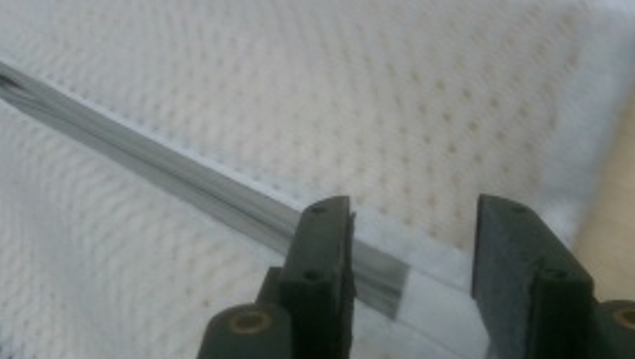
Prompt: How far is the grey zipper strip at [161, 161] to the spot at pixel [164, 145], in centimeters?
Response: 0.6 cm

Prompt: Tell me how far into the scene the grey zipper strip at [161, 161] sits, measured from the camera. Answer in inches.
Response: 7.2 in

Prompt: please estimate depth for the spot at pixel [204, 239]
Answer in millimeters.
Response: 166 mm

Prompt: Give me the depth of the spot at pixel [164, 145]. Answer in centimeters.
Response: 18.4 cm

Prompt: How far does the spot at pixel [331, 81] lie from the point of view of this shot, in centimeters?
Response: 15.7 cm

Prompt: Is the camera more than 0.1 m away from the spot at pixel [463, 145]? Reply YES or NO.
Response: YES

